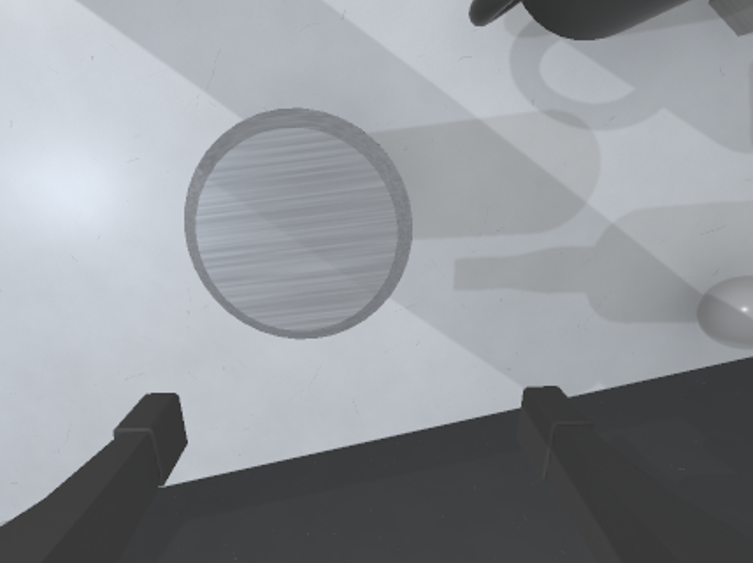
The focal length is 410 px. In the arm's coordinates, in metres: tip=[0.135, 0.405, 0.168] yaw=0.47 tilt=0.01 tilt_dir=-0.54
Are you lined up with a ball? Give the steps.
Ball: at (748, 313)
Where the gripper would land: (345, 277)
Offset right in the picture ≈ 0.200 m
Offset up in the picture ≈ -0.013 m
Picture right, in the arm's axes = (cos(yaw), sin(yaw)) = (cos(0.47), sin(0.47)) = (0.892, 0.453)
Picture up, in the arm's axes = (-sin(yaw), cos(yaw)) = (-0.453, 0.892)
Move = offset right × picture right + offset up × picture up = 0.200 × (0.892, 0.453) + (-0.013) × (-0.453, 0.892) = (0.184, 0.079) m
Target = tip + move = (0.135, 0.405) + (0.184, 0.079) = (0.319, 0.484) m
Distance to move = √(0.184² + 0.079²) = 0.200 m
Lined up (within 0.02 m)? 0.200 ≥ 0.02, so no
